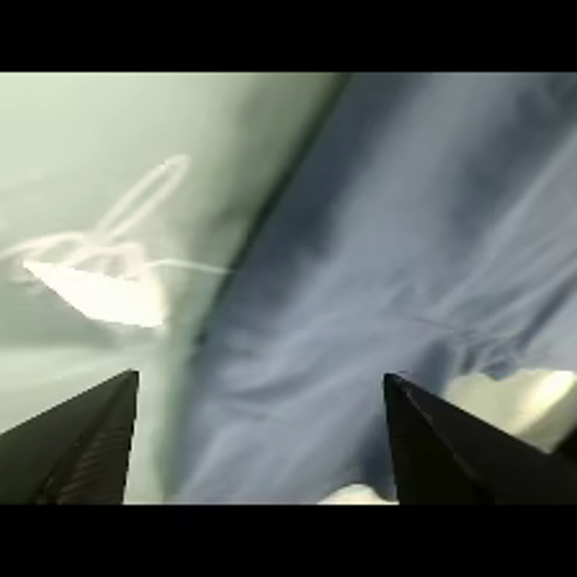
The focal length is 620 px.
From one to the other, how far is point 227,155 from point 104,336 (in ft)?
0.205

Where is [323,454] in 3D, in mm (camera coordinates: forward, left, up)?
(330, -29, -83)

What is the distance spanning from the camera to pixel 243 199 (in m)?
0.173

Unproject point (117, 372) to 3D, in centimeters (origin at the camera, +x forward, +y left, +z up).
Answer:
(19.0, 4.7, -2.3)

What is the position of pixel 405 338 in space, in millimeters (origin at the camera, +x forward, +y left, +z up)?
(289, -64, -19)

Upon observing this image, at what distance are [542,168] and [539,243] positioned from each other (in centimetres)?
5.9

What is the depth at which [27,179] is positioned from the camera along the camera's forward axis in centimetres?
13.3

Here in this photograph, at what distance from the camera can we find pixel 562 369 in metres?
0.495

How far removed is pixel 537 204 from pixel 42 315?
217mm

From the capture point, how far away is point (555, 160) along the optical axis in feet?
0.846

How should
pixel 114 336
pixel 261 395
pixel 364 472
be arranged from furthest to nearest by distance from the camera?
pixel 364 472, pixel 261 395, pixel 114 336

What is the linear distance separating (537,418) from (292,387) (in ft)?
1.266

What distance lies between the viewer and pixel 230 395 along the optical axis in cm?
23.7

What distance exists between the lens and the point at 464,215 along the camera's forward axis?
24.4 cm

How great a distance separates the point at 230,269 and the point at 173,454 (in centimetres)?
9.3

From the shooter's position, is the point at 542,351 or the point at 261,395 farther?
the point at 542,351

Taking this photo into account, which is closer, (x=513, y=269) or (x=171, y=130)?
(x=171, y=130)

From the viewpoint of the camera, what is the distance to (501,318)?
1.118ft

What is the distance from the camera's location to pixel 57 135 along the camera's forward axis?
130 millimetres

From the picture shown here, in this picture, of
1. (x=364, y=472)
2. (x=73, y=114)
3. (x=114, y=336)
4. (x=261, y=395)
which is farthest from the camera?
(x=364, y=472)

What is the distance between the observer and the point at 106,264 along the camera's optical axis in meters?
0.160

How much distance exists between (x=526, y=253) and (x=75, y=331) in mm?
226

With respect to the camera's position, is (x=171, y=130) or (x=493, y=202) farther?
(x=493, y=202)
